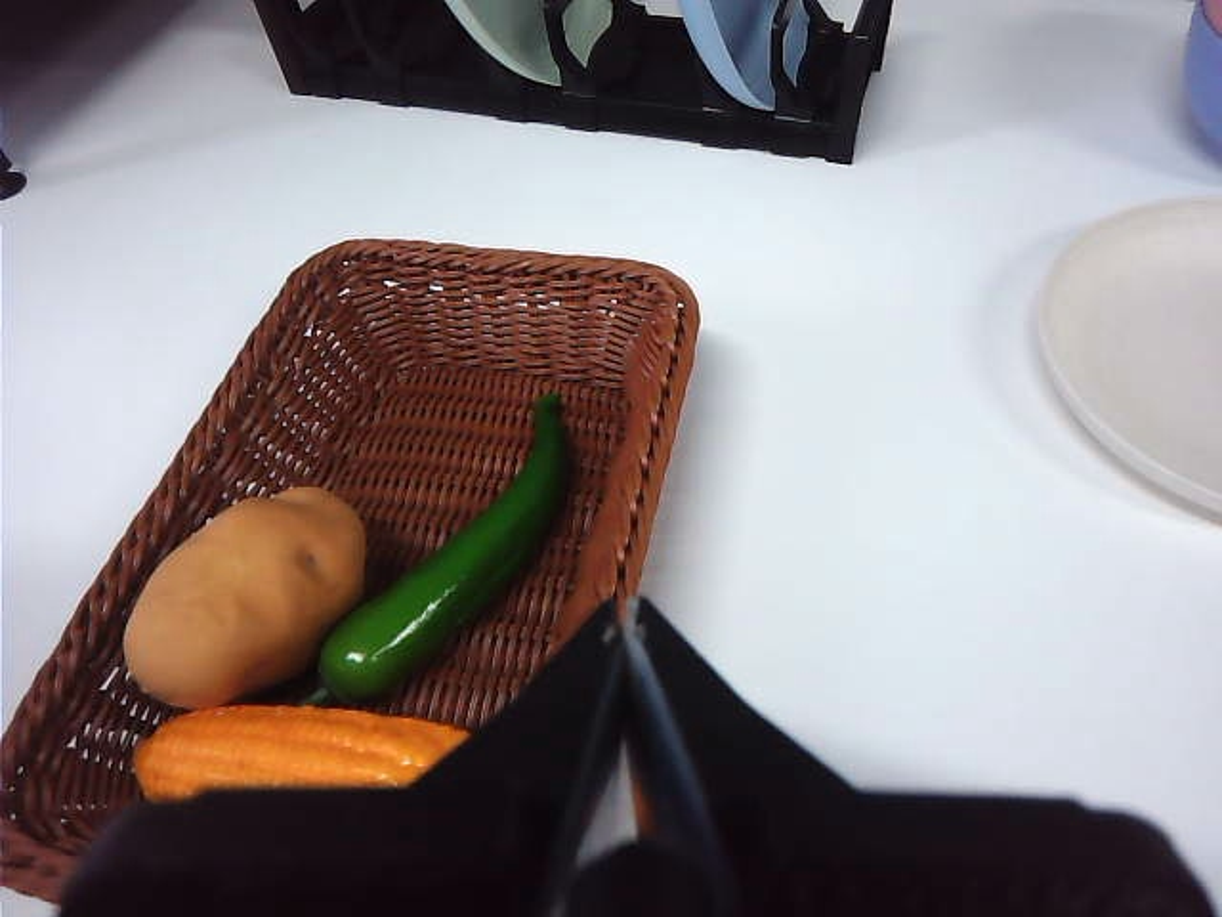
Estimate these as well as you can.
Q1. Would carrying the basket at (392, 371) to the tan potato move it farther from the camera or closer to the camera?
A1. closer

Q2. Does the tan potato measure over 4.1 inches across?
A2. no

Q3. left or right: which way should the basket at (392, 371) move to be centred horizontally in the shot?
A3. right

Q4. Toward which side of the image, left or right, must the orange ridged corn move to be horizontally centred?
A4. right

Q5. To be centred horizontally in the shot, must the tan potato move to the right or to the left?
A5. right

